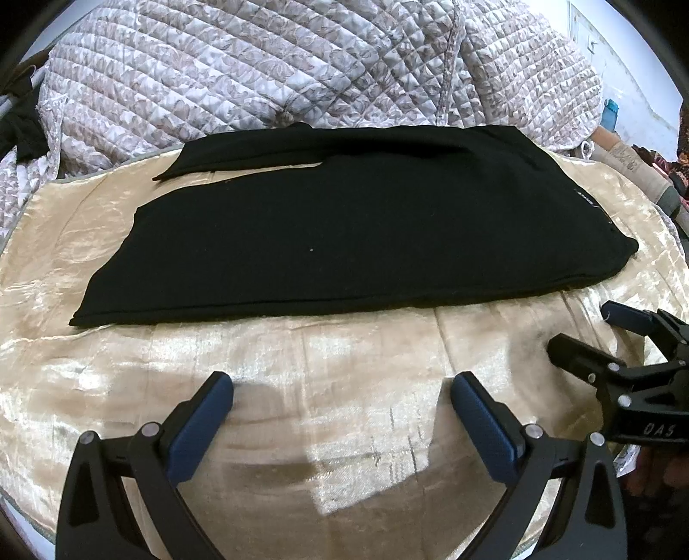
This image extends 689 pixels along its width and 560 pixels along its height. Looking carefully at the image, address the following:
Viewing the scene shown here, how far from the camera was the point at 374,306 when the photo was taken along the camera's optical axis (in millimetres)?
130

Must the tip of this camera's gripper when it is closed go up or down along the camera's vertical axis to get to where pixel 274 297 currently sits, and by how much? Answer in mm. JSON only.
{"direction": "up", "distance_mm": 34}

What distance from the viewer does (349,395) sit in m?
0.103

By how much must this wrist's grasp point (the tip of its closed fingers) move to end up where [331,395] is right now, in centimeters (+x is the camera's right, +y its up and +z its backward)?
(-0.3, -0.6, 2.8)

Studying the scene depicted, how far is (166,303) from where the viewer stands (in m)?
0.128

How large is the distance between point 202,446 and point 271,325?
0.067 m

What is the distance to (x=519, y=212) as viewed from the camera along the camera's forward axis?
0.640 ft

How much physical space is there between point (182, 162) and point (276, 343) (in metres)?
0.293

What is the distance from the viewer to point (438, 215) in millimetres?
183

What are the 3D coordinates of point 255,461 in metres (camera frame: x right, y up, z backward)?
(-0.033, -0.064, -0.084)

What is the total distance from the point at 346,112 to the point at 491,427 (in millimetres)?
467

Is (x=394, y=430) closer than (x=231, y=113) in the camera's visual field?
Yes

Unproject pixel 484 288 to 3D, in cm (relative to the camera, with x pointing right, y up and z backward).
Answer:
(8.4, 0.4, -13.8)

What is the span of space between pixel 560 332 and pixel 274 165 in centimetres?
28.9

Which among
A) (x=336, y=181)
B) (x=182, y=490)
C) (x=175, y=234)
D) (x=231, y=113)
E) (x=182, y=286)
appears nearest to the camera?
(x=182, y=490)

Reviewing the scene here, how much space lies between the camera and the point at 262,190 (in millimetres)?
204

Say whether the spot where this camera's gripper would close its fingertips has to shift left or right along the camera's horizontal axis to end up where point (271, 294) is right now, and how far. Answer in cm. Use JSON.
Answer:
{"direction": "left", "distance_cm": 3.5}

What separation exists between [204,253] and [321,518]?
0.523 feet

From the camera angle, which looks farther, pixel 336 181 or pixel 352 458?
pixel 336 181

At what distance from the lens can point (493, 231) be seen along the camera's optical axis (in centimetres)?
17.4

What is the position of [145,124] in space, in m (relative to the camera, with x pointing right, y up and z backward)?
(-0.325, 0.284, -0.279)

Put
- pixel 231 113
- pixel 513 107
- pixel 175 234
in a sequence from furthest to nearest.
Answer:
1. pixel 513 107
2. pixel 231 113
3. pixel 175 234

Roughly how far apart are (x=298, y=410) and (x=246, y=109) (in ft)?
1.386

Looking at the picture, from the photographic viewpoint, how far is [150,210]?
198mm

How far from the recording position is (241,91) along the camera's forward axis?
30.1cm

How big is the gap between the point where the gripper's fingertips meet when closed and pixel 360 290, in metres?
0.039
